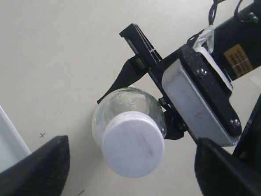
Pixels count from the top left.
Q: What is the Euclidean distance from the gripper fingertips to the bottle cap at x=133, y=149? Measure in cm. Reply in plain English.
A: The bottle cap at x=133, y=149 lies roughly 0.3 cm from the fingertips.
